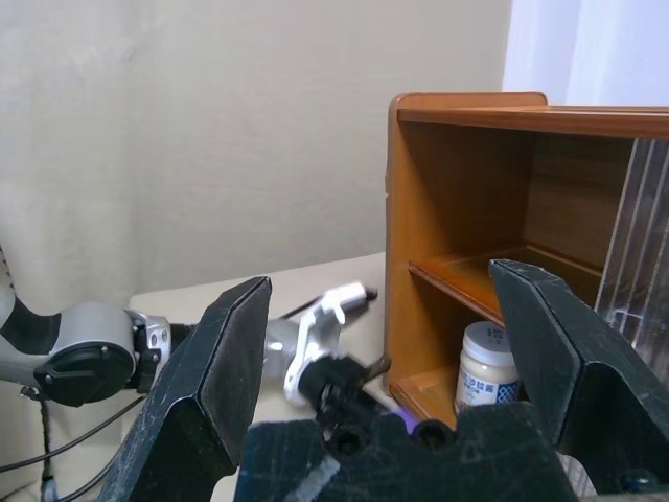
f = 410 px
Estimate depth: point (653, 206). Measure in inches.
8.3 inches
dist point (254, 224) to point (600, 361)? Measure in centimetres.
76.9 centimetres
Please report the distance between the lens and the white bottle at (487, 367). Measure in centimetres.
37.5 centimetres
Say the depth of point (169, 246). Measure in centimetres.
76.2 centimetres
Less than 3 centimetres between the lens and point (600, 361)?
No
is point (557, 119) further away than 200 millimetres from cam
Yes
